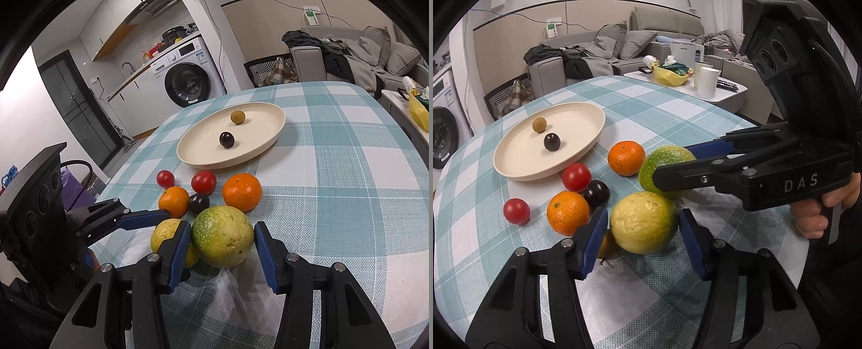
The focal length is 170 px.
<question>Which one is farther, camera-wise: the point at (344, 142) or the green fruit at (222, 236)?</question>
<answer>the point at (344, 142)</answer>
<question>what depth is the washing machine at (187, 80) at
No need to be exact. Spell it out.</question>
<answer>one thousand four hundred forty-three millimetres</answer>
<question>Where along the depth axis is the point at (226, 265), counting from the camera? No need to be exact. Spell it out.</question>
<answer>one hundred five millimetres</answer>
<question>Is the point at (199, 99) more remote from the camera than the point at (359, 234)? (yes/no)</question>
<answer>yes</answer>
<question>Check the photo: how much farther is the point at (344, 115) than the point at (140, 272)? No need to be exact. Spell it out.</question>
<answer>one hundred fifty-three millimetres</answer>
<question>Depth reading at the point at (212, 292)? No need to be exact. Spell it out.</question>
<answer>one hundred twenty-four millimetres</answer>
